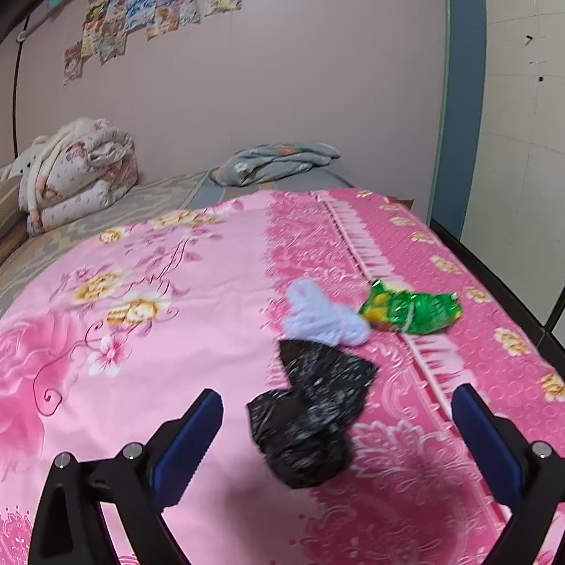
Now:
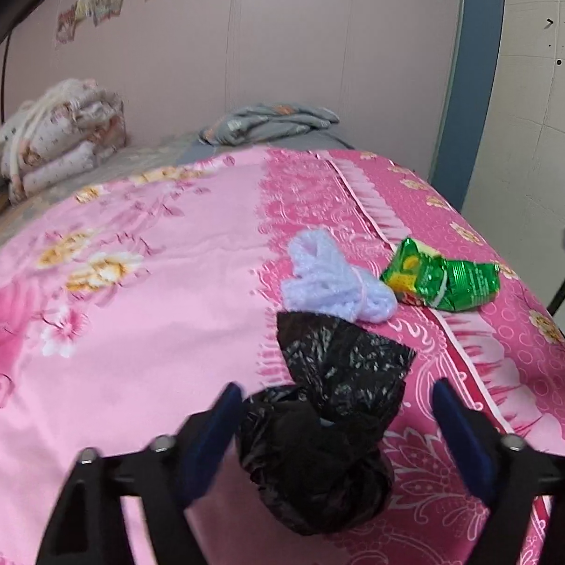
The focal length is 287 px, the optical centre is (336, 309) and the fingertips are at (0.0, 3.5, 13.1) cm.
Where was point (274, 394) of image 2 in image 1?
[276, 393]
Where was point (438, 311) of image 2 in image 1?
[408, 335]
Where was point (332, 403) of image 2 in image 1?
[316, 401]
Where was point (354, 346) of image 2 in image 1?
[335, 363]
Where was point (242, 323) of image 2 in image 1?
[254, 349]
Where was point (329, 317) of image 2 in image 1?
[314, 344]
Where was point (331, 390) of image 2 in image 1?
[315, 392]
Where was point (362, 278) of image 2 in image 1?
[343, 313]
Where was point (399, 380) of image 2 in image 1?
[362, 386]
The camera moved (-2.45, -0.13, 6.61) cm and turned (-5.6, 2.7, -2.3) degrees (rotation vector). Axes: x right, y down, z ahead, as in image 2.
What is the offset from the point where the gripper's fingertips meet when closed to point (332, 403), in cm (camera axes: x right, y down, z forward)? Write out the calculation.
Same point in image 1: (316, 401)
Lens distortion: small
Corrected for the turn = (316, 401) rotated by (5.6, -2.7, 2.3) degrees = (300, 370)
Shift in y = 370 - 403 = -33 px
Pixels from centre = 370 - 309 = 61 px
Depth = (focal length · move down - pixels from centre · move ahead) / shift = (287 · (-0.13) - 61 · 6.61) / (-33) = (-37.31 - 403.21) / (-33) = -440.52 / (-33) = 13.3 cm
Right of the camera = (x - centre x) · depth / focal length = (332 - 336) · 13.3 / 287 = -0.2 cm
Down from the camera = (y - centre y) · depth / focal length = (403 - 309) · 13.3 / 287 = 4.4 cm
From the fingertips = (right, down, depth) - fingertips = (-0.2, 4.4, 13.3) - (0.0, 3.5, 13.1) = (-0.2, 0.9, 0.2) cm
Would closing now pinch that exact spot? maybe
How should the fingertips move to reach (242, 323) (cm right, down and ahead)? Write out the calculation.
Same point in image 1: (254, 349)
Lens distortion: small
Corrected for the turn = (254, 349) rotated by (5.6, -2.7, 2.3) degrees = (239, 317)
Shift in y = 317 - 323 = -6 px, too small to triangulate
Depth ≈ 19.9 cm
Right of the camera ≈ -6.7 cm
Down from the camera ≈ 1.0 cm
From the fingertips = (right, down, depth) - fingertips = (-6.7, 1.0, 19.9) - (0.0, 3.5, 13.1) = (-6.7, -2.5, 6.8) cm
Would closing now pinch that exact spot? no
